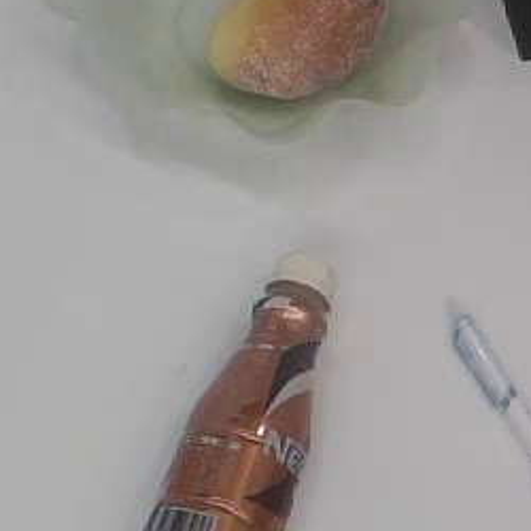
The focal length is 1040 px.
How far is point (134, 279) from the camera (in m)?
0.529
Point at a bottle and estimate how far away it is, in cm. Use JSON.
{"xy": [215, 525], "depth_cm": 43.0}
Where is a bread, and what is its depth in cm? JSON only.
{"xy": [300, 30], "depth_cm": 53.5}
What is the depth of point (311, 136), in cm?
57.6
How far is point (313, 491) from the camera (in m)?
0.500
